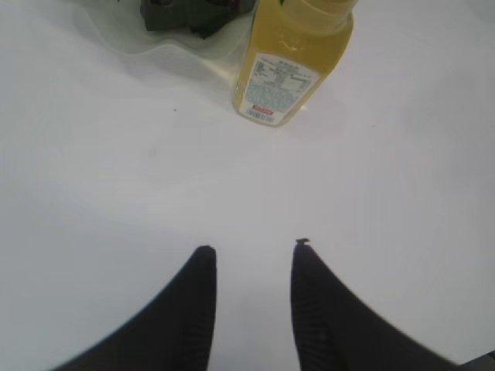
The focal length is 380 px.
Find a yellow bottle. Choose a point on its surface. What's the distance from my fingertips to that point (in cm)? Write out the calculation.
Where the fingertips would meet: pixel (254, 273), depth ≈ 12.0 cm
Yellow bottle: pixel (299, 36), depth ≈ 21.8 cm
Forward = object depth - fingertip depth = 21.8 - 12.0 = 9.8 cm
Right of the fingertips ≈ 2.7 cm
Down from the fingertips ≈ -11.0 cm
Straight-line distance = sqrt(forward^2 + right^2 + down^2) = sqrt(9.8^2 + 2.7^2 + (-11.0)^2) = 15.0 cm
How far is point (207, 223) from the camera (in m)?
0.33
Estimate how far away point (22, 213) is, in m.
0.31
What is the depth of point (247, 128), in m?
0.35
